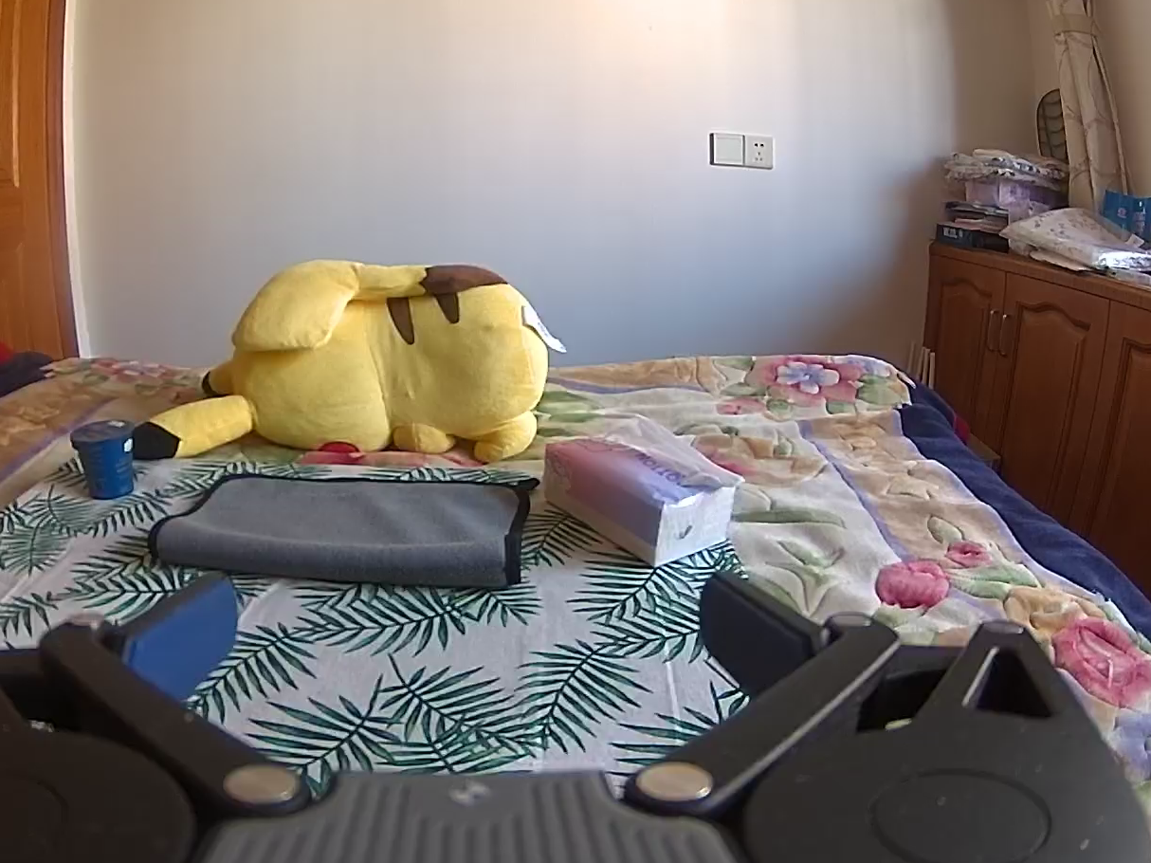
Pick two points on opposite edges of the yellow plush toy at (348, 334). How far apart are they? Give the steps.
Actual span ~ 20.8 cm
Opposite edges: (347, 442), (349, 262)
Span in pixels = sqrt((349 - 347)**2 + (442 - 262)**2) = 180 px
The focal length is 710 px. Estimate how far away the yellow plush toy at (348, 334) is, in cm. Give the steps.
Depth = focal length * actual span / span in pixels = 710 * 20.8 / 180 = 82.0 cm
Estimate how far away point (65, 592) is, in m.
0.44
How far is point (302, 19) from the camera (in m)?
1.56
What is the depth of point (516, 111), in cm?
159.8
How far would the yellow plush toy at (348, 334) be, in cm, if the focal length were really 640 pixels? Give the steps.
Depth = focal length * actual span / span in pixels = 640 * 20.8 / 180 = 74.0 cm
